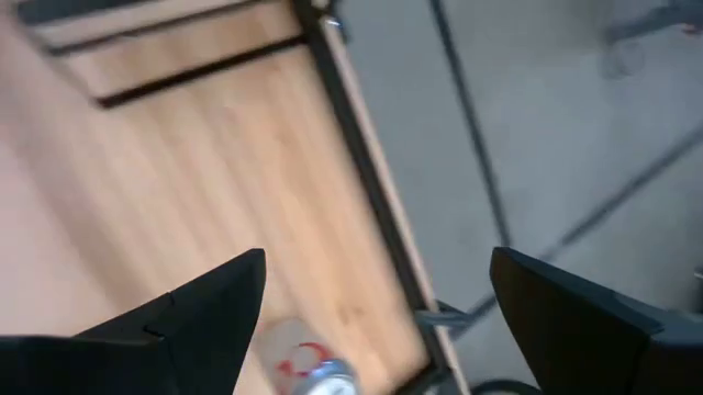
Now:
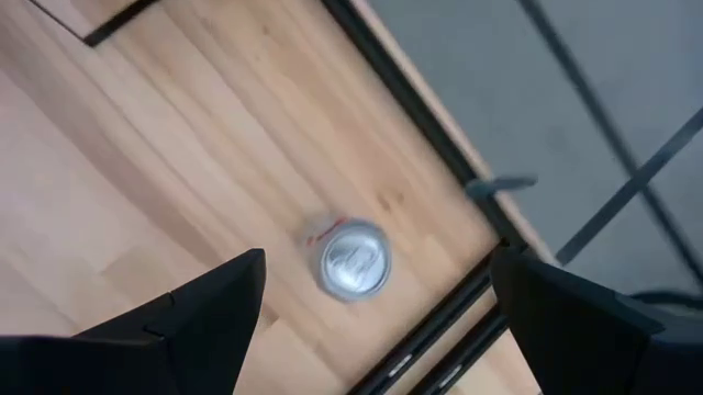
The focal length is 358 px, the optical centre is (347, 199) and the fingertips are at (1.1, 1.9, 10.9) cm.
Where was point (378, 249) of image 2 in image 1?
[352, 389]
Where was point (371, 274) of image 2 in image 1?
out of view
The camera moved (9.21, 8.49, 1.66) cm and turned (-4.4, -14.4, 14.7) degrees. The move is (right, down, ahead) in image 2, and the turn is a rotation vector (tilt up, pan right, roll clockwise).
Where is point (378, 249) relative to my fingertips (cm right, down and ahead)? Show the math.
In image 1: (352, 389)
Lens distortion: small
Corrected for the turn = (352, 389) rotated by (4.4, 14.4, -14.7) degrees = (488, 345)
Shift in x = 488 − 378 = 110 px
Pixels from centre = 488 − 347 = 141 px
Depth = (focal length × move right − pixels from centre × move ahead) / shift = (358 × 9.21 − 141 × 1.66) / 110 = (3297.18 − 234.06) / 110 = 3063.12 / 110 = 27.8 cm
Right of the camera = (x − centre x) × depth / focal length = (378 − 347) × 27.8 / 358 = 2.4 cm
Down from the camera = (y − centre y) × depth / focal length = (249 − 199) × 27.8 / 358 = 3.9 cm
From the fingertips = (right, down, depth) − fingertips = (2.4, 3.9, 27.8) − (1.1, 1.9, 10.9) = (1.3, 2.0, 16.9) cm
Would closing now pinch that exact spot? no
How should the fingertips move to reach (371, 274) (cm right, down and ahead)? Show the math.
In image 1: out of view, so can't triangulate
Estimated depth ≈ 26.8 cm
Right of the camera = (x − centre x) × depth / focal length = (371 − 347) × 26.8 / 358 = 1.8 cm
Down from the camera = (y − centre y) × depth / focal length = (274 − 199) × 26.8 / 358 = 5.6 cm
From the fingertips = (right, down, depth) − fingertips = (1.8, 5.6, 26.8) − (1.1, 1.9, 10.9) = (0.7, 3.7, 15.9) cm
Would closing now pinch that exact spot? no
